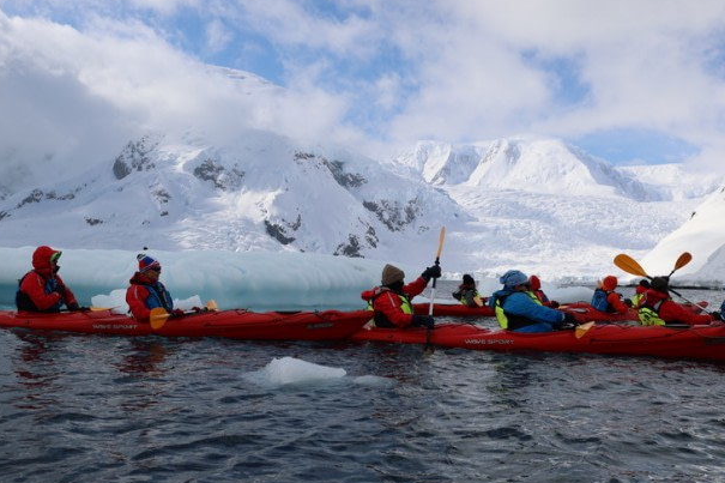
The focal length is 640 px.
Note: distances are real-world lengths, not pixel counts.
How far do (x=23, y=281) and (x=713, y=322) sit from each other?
43.2 feet

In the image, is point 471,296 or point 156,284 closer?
point 156,284

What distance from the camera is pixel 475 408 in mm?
7222

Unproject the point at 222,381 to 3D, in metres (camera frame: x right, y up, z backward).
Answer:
(-1.77, -1.75, -8.04)

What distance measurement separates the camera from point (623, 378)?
30.5 ft

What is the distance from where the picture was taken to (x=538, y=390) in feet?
27.4

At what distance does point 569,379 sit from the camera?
9.11m

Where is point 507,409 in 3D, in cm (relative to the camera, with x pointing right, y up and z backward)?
(154, -180, -723)

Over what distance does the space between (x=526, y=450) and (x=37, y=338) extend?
365 inches

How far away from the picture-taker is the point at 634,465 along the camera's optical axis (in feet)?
18.0

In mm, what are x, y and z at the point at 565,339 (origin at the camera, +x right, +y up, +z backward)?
(3300, -1601, -11056)

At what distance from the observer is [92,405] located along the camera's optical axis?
21.4ft

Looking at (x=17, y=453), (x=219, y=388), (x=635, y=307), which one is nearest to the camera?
(x=17, y=453)

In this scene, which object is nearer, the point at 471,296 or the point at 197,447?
the point at 197,447

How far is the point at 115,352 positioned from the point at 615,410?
23.7 ft

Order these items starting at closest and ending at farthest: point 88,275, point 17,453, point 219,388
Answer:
point 17,453 < point 219,388 < point 88,275

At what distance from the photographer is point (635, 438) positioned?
20.7 feet

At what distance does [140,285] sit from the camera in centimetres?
1212

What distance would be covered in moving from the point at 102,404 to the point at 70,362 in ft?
9.42

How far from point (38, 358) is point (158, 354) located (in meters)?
1.76

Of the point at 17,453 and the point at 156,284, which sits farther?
the point at 156,284

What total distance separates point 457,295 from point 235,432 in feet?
55.1

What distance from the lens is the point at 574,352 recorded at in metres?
11.1
